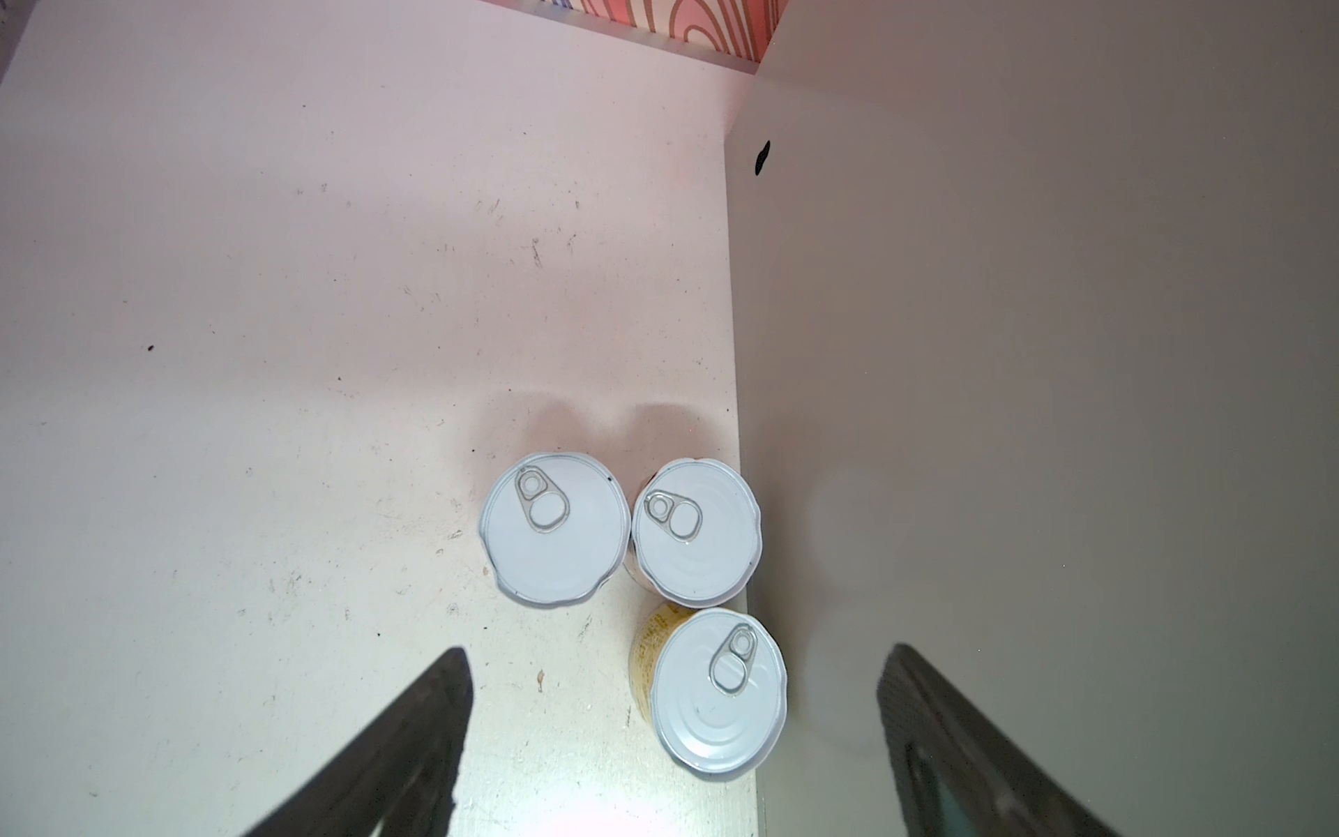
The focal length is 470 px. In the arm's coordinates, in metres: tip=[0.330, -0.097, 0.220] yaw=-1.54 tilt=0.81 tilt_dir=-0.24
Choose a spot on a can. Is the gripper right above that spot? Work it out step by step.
Can: at (555, 521)
Where the gripper would land: (576, 610)
Gap right in the image ≈ -0.019 m
Gap up in the image ≈ 0.044 m
Image right, in the arm's axes = (cos(yaw), sin(yaw)) = (cos(-1.54), sin(-1.54)) = (0.031, -1.000)
Image up, in the arm's axes = (-sin(yaw), cos(yaw)) = (1.000, 0.031)
Move = gap right × image right + gap up × image up = -0.019 × (0.031, -1.000) + 0.044 × (1.000, 0.031) = (0.043, 0.020) m
Target = tip + move = (0.330, -0.097) + (0.043, 0.020) = (0.373, -0.077) m
Distance to move = √(0.043² + 0.020²) = 0.047 m
Lined up (within 0.02 m)? 0.047 ≥ 0.02, so no
